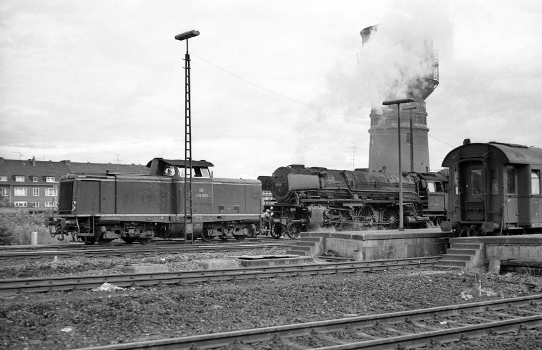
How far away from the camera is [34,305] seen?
8352 millimetres

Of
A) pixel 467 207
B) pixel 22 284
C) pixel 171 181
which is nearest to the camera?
pixel 22 284

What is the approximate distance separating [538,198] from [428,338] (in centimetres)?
1198

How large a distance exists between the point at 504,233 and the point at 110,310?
44.7 ft

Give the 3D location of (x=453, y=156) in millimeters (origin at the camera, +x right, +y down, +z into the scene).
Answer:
(5938, -595, 18016)

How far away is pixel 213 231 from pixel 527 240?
13469 mm

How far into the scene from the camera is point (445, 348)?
6859mm

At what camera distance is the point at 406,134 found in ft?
183

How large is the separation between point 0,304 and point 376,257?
421 inches

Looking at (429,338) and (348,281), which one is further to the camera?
(348,281)

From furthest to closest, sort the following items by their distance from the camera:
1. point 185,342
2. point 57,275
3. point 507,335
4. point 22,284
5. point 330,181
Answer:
point 330,181
point 57,275
point 22,284
point 507,335
point 185,342

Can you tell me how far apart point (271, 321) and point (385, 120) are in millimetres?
49424

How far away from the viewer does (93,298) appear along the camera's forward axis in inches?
366

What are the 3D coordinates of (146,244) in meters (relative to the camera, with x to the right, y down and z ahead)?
(-4.75, 2.66, 21.16)

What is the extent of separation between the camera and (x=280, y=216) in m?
27.3

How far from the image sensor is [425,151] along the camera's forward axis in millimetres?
56750

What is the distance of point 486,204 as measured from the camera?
1688 centimetres

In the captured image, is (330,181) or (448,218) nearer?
(448,218)

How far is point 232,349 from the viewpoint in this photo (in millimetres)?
6504

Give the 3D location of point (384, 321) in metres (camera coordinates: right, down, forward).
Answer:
(1.61, 2.09, 7.87)

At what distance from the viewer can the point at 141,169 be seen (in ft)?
230

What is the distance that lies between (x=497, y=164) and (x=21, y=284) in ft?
43.6

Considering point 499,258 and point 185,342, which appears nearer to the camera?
point 185,342
